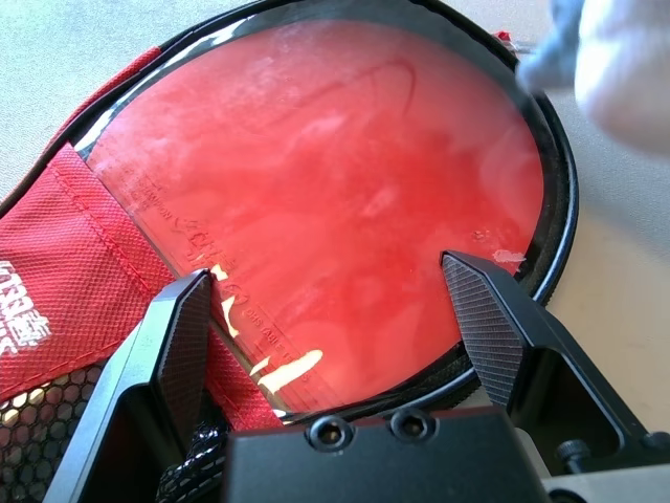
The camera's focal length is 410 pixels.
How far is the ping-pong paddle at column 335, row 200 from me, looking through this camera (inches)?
5.3 inches

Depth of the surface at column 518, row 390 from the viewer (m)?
0.084 meters

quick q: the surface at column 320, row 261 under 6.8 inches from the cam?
yes

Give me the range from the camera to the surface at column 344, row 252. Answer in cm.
12.9 centimeters

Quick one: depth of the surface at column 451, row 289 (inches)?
4.7 inches

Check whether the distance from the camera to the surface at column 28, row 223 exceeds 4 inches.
yes

